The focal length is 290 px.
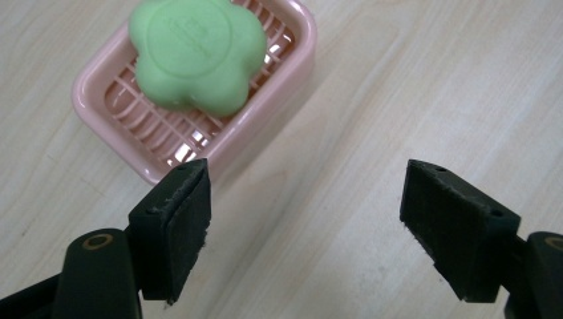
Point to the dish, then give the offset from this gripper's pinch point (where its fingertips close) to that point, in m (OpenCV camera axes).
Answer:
(286,73), offset (-0.007, -0.052, 0.035)

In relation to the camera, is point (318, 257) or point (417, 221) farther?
point (318, 257)

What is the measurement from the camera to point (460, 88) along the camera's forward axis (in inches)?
6.99

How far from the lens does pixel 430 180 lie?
84 mm

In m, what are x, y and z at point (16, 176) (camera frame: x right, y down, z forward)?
(-0.165, 0.010, 0.178)

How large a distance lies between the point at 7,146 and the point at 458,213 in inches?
9.57

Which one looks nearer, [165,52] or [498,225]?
[498,225]

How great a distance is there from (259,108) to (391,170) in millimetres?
89

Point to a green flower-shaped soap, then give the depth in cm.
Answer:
(197,53), 12.8 cm

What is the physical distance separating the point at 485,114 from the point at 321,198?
0.113 metres

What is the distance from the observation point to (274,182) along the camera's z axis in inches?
6.91

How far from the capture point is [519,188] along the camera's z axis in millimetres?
174

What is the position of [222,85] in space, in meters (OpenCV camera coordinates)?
(-0.027, -0.033, 0.130)

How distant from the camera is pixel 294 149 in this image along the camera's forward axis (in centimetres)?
17.7

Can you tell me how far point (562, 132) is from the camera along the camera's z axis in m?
0.175

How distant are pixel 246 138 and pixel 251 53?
4.8 cm

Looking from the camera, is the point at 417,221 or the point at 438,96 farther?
the point at 438,96

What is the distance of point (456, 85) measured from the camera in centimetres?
17.8

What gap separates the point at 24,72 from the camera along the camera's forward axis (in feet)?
0.598
